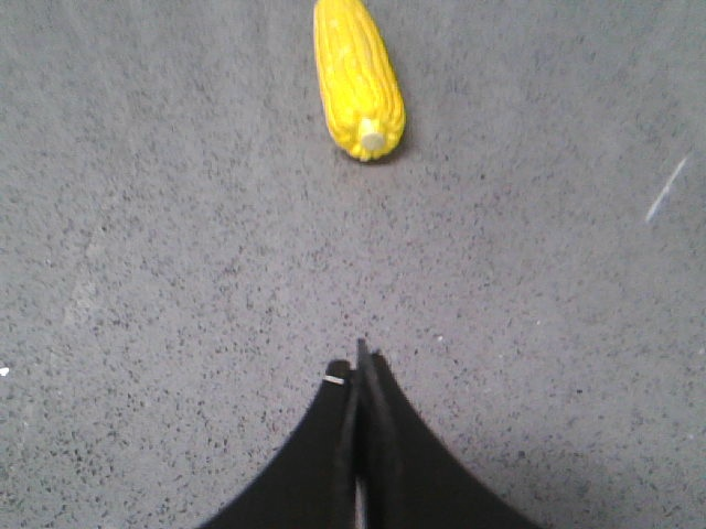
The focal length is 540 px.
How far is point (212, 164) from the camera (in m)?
0.36
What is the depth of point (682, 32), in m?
0.44
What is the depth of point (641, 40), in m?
0.44
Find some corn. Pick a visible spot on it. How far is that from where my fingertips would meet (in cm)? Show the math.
Where the fingertips would meet: at (363, 400), depth: about 11.7 cm
Corn: at (361, 98), depth: about 32.9 cm
Ahead = object depth - fingertip depth = 32.9 - 11.7 = 21.2 cm
Right of the fingertips: about 0.4 cm
Down from the fingertips: about -12.5 cm
Distance = sqrt(ahead^2 + right^2 + down^2) = sqrt(21.2^2 + 0.4^2 + (-12.5)^2) = 24.6 cm
